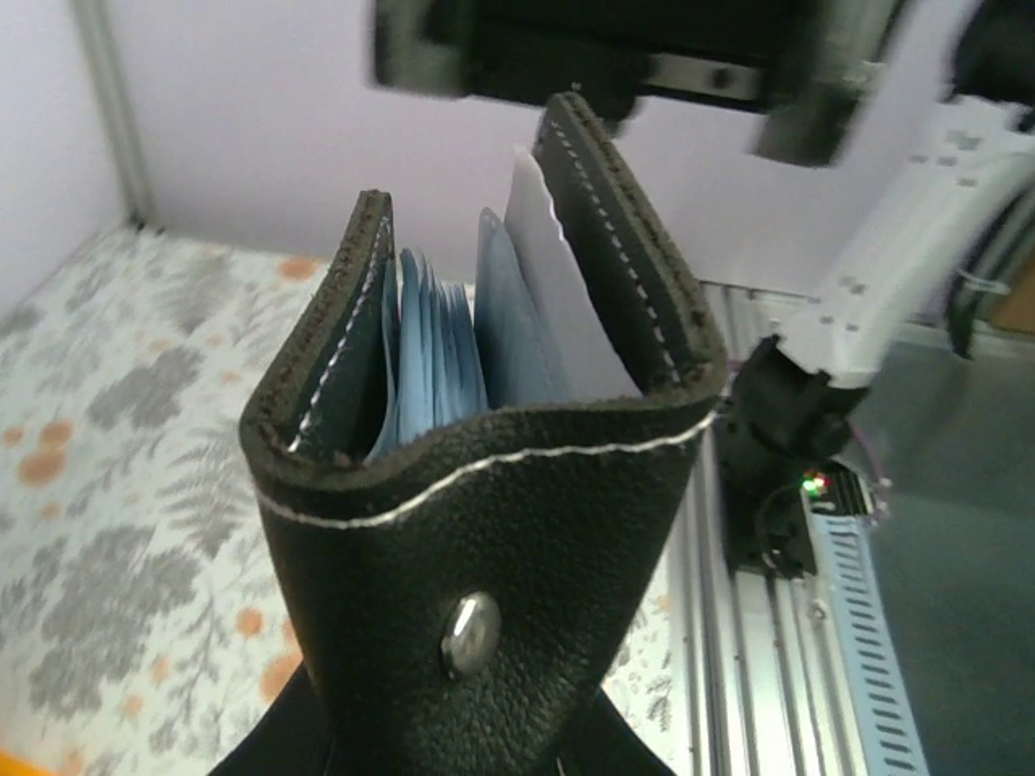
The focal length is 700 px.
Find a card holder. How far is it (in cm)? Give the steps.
Pixel: (464, 545)
Opposite edges: (240, 423), (694, 456)
Span in pixels = √((694 − 240)² + (456 − 423)²) = 455 px
Actual span ≈ 3.4 cm
Distance from the camera = focal length × actual span ÷ span in pixels = 700 × 3.4 ÷ 455 = 5.2 cm
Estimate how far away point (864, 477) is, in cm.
63.5
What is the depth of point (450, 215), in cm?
86.4
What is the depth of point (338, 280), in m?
0.072
